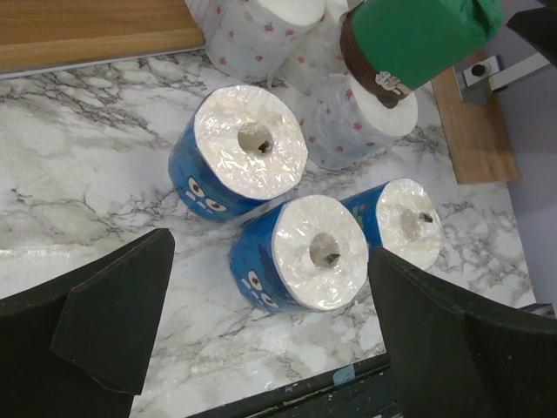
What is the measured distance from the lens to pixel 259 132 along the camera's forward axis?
311 millimetres

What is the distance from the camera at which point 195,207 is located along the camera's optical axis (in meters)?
0.353

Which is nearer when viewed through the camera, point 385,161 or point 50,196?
point 50,196

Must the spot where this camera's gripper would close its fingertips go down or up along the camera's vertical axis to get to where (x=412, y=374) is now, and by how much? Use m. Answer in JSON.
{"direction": "down", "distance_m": 0.029}

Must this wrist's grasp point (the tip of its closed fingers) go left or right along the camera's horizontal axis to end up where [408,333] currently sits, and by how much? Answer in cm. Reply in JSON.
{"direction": "right", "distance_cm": 4.5}

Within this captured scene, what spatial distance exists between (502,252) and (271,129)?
59.7cm

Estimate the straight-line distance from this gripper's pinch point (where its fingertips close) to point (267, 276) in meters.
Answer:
0.164

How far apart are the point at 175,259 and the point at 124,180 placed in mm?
94

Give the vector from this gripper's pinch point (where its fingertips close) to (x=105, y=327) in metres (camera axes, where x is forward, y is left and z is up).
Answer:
(-0.055, 0.043, -0.013)

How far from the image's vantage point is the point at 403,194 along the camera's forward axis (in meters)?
0.391

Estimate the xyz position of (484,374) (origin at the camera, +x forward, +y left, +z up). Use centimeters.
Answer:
(6.4, -3.8, -3.0)

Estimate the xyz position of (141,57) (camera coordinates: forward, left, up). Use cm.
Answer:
(37.3, 15.4, 17.2)

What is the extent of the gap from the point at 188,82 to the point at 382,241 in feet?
0.936

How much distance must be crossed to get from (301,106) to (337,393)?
1.211 feet

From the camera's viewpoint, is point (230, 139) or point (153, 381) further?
point (153, 381)

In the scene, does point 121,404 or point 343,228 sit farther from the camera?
point 343,228

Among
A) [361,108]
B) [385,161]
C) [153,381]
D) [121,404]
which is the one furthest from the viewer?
[385,161]

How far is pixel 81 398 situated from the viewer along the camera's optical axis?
8.4cm

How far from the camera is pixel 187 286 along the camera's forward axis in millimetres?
347

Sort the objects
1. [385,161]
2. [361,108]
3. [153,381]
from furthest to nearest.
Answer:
1. [385,161]
2. [361,108]
3. [153,381]

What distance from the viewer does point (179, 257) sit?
35.0cm

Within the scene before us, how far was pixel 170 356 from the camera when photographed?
32.6 cm

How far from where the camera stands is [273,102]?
32.3 centimetres

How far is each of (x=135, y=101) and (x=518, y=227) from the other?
2.571 ft

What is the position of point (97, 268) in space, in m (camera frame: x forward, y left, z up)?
(0.103, 0.056, -0.017)

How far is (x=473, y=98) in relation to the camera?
2.331ft

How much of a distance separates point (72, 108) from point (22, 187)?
0.089m
